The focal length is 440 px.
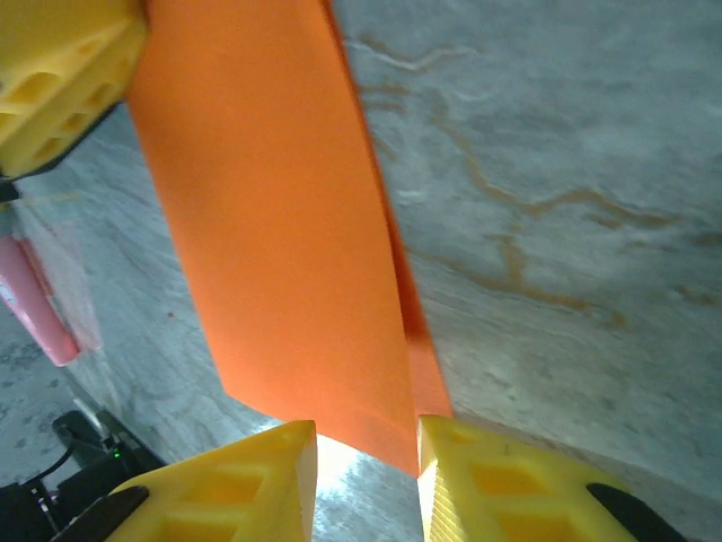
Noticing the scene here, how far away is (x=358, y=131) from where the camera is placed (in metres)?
0.082

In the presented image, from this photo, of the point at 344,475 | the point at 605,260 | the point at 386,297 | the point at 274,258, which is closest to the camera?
the point at 605,260

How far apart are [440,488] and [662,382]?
36 mm

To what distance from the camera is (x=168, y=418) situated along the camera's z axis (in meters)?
0.286

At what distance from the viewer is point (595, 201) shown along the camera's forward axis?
0.195 ft

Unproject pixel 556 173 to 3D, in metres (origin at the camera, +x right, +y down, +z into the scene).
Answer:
(0.027, -0.014, 0.061)

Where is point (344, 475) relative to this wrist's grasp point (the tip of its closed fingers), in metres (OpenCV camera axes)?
(-0.007, 0.032, 0.051)

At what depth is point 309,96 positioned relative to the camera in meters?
0.087

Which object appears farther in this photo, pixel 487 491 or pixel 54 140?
pixel 54 140

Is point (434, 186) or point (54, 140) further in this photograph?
point (54, 140)

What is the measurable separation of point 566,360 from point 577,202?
27 millimetres

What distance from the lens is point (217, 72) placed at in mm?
104

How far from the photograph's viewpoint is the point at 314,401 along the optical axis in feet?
0.446

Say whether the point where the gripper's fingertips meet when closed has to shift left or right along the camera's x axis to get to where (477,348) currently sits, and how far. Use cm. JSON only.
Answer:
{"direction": "right", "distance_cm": 2.1}

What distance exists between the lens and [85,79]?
0.365ft

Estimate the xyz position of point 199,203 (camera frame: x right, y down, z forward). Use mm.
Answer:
(-51, -21, 136)

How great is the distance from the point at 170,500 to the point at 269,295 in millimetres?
72

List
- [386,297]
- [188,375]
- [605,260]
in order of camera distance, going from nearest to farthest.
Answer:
[605,260]
[386,297]
[188,375]

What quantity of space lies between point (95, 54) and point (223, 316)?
88 millimetres

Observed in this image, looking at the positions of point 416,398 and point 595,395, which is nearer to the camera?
point 595,395

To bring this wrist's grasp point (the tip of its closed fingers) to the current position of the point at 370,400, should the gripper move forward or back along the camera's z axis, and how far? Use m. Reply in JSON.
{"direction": "forward", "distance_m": 0.021}

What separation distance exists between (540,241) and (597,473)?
0.038m

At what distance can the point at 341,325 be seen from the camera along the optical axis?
0.111 m

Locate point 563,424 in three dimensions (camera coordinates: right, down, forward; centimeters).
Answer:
(3.6, 2.7, 7.7)

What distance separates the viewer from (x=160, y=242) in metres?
0.173

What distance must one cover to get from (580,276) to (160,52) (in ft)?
0.377

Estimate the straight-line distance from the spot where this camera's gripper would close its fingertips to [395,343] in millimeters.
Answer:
21
